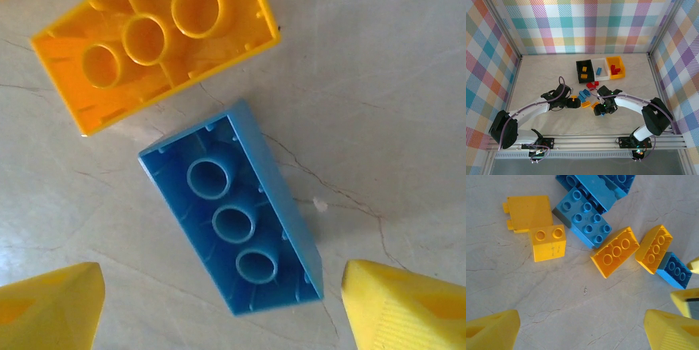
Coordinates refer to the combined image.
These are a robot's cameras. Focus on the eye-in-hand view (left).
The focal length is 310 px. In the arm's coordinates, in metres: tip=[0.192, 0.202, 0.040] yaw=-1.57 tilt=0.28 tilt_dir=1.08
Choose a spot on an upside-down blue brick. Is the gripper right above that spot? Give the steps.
Upside-down blue brick: pixel (232, 215)
Spot straight below the gripper: (228, 260)
Gap right in the image ≈ 0.001 m
Gap up in the image ≈ 0.015 m
Image right, in the arm's axes = (cos(yaw), sin(yaw)) = (cos(-1.57), sin(-1.57)) = (0.001, -1.000)
Image up, in the arm's axes = (-sin(yaw), cos(yaw)) = (1.000, 0.001)
Move = gap right × image right + gap up × image up = 0.001 × (0.001, -1.000) + 0.015 × (1.000, 0.001) = (0.015, -0.001) m
Target = tip + move = (0.192, 0.202) + (0.015, -0.001) = (0.207, 0.201) m
Length of the move = √(0.015² + (-0.001)²) = 0.015 m
Lined up (within 0.02 m)? 0.015 < 0.02, so yes
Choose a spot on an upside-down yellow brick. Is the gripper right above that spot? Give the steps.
Upside-down yellow brick: pixel (153, 43)
Spot straight below the gripper: (228, 260)
Gap right in the image ≈ -0.021 m
Gap up in the image ≈ 0.066 m
Image right, in the arm's axes = (cos(yaw), sin(yaw)) = (cos(-1.57), sin(-1.57)) = (0.001, -1.000)
Image up, in the arm's axes = (-sin(yaw), cos(yaw)) = (1.000, 0.001)
Move = gap right × image right + gap up × image up = -0.021 × (0.001, -1.000) + 0.066 × (1.000, 0.001) = (0.066, 0.021) m
Target = tip + move = (0.192, 0.202) + (0.066, 0.021) = (0.258, 0.223) m
Length of the move = √(0.066² + 0.021²) = 0.069 m
Lined up (within 0.02 m)? 0.069 ≥ 0.02, so no
